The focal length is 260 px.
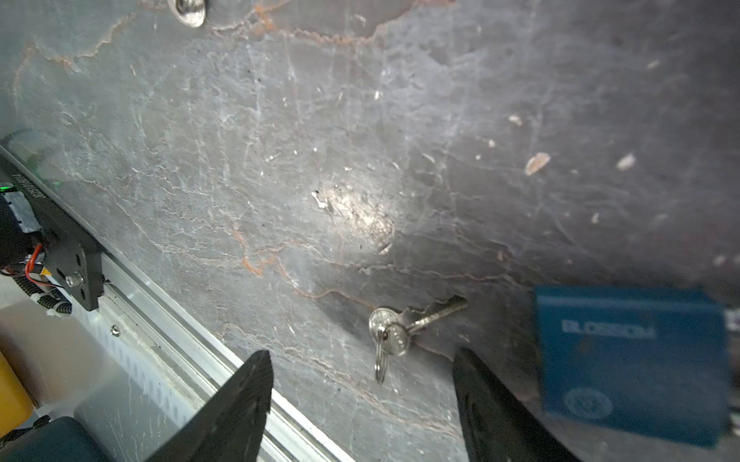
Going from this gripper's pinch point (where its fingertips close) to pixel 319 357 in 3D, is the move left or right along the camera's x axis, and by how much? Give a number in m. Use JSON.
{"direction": "left", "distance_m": 0.021}

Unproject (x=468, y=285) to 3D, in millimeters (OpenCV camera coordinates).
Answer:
(36, 21, 89)

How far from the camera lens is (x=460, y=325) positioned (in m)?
0.09

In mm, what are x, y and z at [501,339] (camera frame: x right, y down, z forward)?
(47, 38, 89)

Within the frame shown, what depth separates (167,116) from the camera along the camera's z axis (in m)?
0.13

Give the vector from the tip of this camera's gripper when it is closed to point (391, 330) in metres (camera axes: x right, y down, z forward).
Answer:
(0.012, -0.009, 0.011)

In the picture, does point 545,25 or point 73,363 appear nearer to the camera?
point 545,25

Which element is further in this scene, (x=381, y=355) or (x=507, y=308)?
(x=381, y=355)

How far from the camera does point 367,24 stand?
8.2 cm

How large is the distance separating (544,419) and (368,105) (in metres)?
0.12

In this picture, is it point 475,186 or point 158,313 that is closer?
point 475,186

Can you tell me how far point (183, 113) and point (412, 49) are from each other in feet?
0.38

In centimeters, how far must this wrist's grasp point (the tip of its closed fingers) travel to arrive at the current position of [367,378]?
3.0

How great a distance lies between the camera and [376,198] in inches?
3.76

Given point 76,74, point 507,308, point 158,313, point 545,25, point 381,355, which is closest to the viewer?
point 545,25

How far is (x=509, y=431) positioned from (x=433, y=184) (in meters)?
0.07

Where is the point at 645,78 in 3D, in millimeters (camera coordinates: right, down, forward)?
(65, -31, 60)

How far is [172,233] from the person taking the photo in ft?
0.51

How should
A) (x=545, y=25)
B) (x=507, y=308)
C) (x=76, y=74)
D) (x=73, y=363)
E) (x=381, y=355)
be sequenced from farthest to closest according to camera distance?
1. (x=73, y=363)
2. (x=76, y=74)
3. (x=381, y=355)
4. (x=507, y=308)
5. (x=545, y=25)

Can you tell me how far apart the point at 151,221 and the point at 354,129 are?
0.500 feet

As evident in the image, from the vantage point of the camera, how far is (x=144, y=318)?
0.671 ft

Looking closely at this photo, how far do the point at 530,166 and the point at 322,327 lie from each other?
4.09 inches

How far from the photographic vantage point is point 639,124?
0.204 feet

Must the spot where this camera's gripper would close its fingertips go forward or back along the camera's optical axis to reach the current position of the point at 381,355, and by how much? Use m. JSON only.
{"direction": "forward", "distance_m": 0.017}

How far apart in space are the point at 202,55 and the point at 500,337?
160 millimetres

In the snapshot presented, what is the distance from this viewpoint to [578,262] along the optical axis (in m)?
0.07

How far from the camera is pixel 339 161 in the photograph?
0.322 ft
